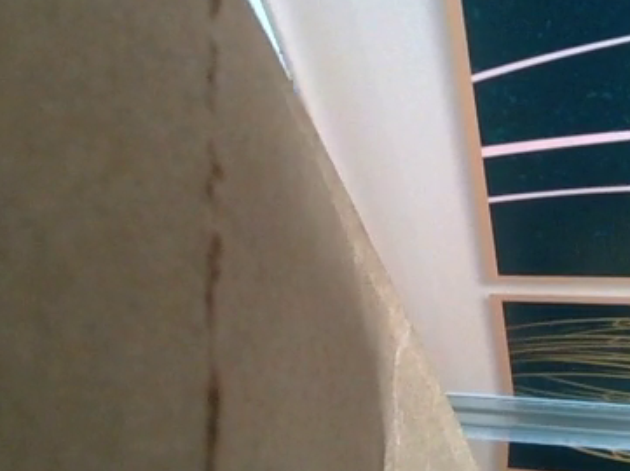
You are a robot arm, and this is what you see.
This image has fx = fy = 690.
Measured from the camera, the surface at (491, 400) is 843 millimetres away.
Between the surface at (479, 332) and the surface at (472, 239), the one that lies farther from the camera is the surface at (479, 332).
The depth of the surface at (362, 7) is 456 millimetres.
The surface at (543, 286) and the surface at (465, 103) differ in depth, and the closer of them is the surface at (465, 103).
